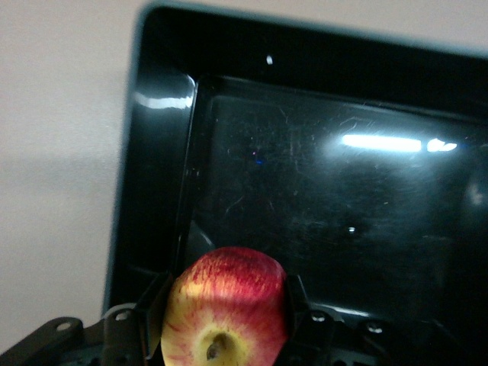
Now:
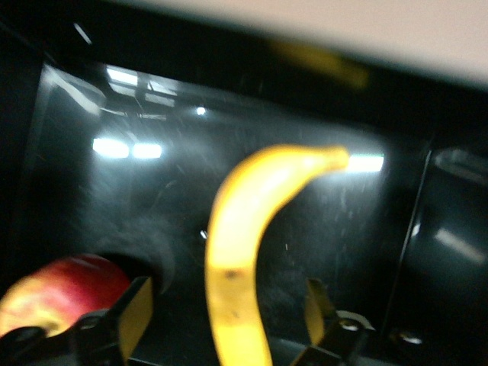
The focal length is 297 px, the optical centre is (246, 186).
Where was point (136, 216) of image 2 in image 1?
[286, 217]
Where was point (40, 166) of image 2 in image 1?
[195, 177]
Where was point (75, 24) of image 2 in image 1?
[268, 56]
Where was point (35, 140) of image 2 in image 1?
[190, 154]
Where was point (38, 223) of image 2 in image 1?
[196, 227]
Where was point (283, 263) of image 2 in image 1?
[420, 252]
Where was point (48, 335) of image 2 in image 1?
on the gripper
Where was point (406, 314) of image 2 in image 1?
out of view
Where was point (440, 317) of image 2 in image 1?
out of view
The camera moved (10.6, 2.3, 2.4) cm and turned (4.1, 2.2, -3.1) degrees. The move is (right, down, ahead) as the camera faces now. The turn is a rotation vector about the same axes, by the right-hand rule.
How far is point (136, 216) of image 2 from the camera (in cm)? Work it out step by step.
Same point in image 1: (286, 217)
Lens distortion: small
Without the rotation = (286, 217) rotated by (-4.1, -2.2, 3.1) degrees = (272, 240)
Shift in x = 272 - 136 = 136 px
Pixels from centre = 272 - 246 = 26 px
Depth = (focal length × move right - pixels from centre × move ahead) / shift = (297 × 10.6 - 26 × 2.4) / 136 = (3148.2 - 62.4) / 136 = 3085.8 / 136 = 22.7 cm
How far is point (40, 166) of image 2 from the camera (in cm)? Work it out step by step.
Same point in image 1: (195, 177)
Lens distortion: small
Without the rotation = (195, 177) rotated by (-4.1, -2.2, 3.1) degrees = (183, 195)
Shift in x = 183 - 40 = 143 px
Pixels from centre = 183 - 246 = -63 px
Depth = (focal length × move right - pixels from centre × move ahead) / shift = (297 × 10.6 - (-63) × 2.4) / 143 = (3148.2 - (-151.2)) / 143 = 3299.4 / 143 = 23.1 cm
